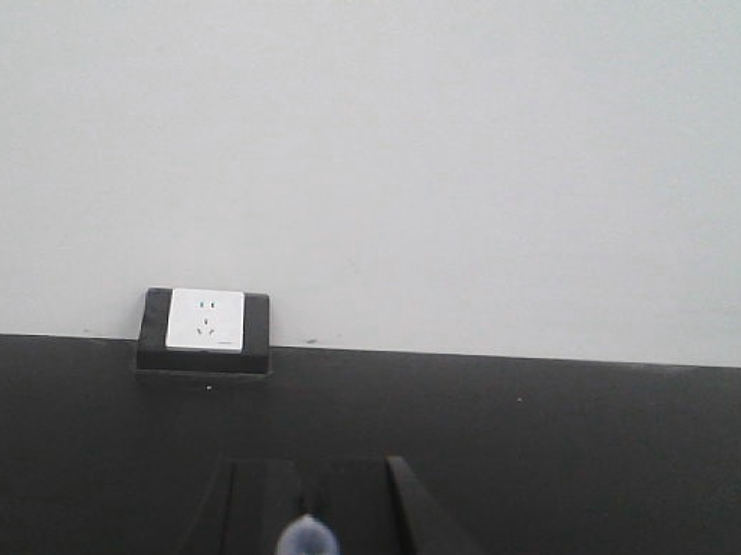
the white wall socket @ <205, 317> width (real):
8.5 cm
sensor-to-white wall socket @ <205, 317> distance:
81.2 cm
